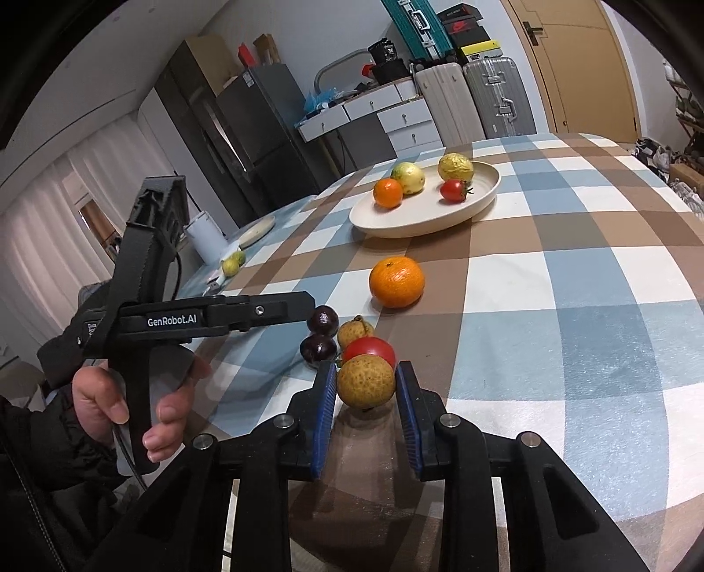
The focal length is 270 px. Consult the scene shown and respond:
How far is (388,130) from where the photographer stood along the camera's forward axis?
1.585 metres

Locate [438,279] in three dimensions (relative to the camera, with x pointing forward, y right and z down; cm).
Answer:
(21.7, 6.0, -2.1)

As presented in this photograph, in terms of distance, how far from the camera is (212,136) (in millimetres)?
2026

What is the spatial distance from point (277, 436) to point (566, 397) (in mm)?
134

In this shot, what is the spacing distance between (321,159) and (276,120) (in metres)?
0.541

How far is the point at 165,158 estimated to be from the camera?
7.585 feet

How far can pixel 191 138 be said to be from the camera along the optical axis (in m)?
2.079

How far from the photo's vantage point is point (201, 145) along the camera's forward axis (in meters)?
2.135

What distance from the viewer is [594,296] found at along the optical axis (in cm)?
13.3

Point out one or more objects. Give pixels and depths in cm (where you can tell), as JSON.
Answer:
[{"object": "white cup", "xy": [207, 240], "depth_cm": 103.6}, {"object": "red tomato", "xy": [370, 350]}, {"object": "brown longan", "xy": [354, 331], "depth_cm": 17.8}, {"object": "green fruit", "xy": [232, 264], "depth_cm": 75.4}, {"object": "cream plate", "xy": [423, 222], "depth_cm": 24.1}]

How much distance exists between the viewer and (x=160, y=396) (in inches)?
5.18

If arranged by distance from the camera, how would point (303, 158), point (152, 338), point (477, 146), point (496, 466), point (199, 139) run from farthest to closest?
point (199, 139) → point (303, 158) → point (477, 146) → point (152, 338) → point (496, 466)

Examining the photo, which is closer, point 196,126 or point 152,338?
point 152,338

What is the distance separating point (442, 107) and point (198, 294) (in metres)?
1.706

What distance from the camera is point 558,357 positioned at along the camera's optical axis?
122mm

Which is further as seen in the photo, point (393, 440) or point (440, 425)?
point (393, 440)

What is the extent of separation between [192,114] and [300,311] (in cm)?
311.5

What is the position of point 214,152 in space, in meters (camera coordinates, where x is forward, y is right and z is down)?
(2.177, -1.565, -1.584)
